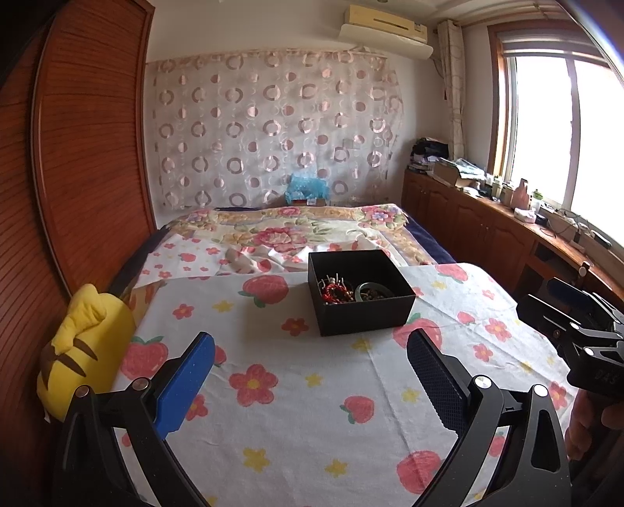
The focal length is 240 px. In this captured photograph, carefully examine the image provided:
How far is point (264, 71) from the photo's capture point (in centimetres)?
148.0

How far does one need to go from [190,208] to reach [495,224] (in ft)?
7.998

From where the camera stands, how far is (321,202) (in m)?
1.969

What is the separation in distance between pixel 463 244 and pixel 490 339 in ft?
4.793

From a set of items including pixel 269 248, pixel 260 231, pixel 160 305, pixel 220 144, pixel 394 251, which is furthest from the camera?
pixel 220 144

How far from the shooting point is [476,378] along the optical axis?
0.208 ft

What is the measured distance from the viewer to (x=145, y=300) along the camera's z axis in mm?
477

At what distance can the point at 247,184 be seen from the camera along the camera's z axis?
1.985 metres

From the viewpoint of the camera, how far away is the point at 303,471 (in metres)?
0.156

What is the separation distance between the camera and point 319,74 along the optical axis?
1558mm

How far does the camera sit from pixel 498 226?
113.1 centimetres

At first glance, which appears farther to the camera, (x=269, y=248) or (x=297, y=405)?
(x=269, y=248)

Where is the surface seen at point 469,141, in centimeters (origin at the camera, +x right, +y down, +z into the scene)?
(142.3, -111.3, 159.8)

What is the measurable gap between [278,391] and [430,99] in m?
2.617

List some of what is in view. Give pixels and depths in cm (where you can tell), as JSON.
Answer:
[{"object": "floral bedspread", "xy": [288, 233], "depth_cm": 122.3}, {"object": "yellow plush toy", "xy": [84, 346]}, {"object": "red bead bracelet", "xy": [335, 293]}, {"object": "black open box", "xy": [366, 316], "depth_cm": 29.5}, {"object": "greenish bangle", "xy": [374, 289]}, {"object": "strawberry-print cloth", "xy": [296, 390], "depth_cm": 23.5}]

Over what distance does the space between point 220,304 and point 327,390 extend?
0.209 meters

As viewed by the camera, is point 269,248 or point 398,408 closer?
point 398,408

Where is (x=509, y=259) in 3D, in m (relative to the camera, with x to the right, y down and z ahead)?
(1.168, -0.033, 1.063)
